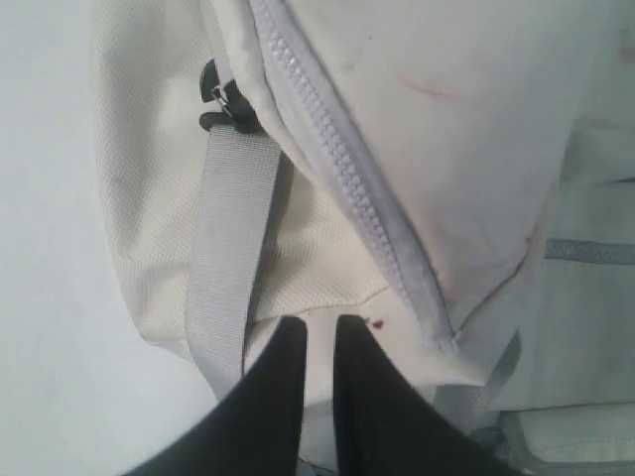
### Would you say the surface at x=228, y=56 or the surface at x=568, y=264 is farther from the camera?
The surface at x=568, y=264

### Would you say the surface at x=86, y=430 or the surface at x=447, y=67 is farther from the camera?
The surface at x=86, y=430

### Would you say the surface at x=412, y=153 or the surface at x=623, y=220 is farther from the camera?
The surface at x=623, y=220

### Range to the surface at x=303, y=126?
Approximately 17.8 cm

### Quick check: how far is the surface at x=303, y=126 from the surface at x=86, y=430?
Approximately 26.3 cm

